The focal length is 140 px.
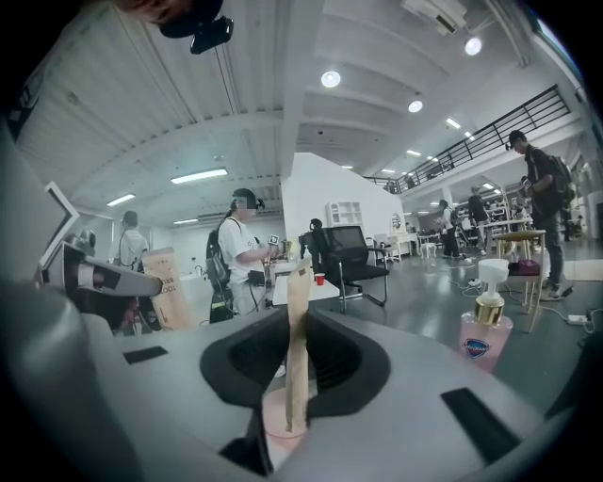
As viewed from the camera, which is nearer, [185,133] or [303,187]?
[185,133]

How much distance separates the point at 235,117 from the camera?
143.5cm

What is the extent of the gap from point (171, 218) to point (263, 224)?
3388 millimetres

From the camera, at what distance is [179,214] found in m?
4.10

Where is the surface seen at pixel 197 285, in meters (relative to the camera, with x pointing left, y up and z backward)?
(2.568, -1.193, -3.007)

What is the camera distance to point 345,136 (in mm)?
5301

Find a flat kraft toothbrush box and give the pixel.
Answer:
(297, 349)

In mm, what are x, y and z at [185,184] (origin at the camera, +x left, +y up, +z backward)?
(2844, 1310, -2834)

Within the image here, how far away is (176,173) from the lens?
2.34 meters

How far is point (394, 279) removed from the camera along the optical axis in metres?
2.19

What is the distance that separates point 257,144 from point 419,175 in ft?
19.77

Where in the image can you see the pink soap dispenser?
[487,334]

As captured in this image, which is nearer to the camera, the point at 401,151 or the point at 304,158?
the point at 304,158

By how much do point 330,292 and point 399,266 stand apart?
3025mm

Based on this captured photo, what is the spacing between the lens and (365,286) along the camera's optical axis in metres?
2.07

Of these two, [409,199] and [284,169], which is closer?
[284,169]

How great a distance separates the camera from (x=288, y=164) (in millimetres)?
2456

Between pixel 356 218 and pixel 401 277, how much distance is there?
77.00 inches

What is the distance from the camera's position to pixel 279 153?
248.1 cm
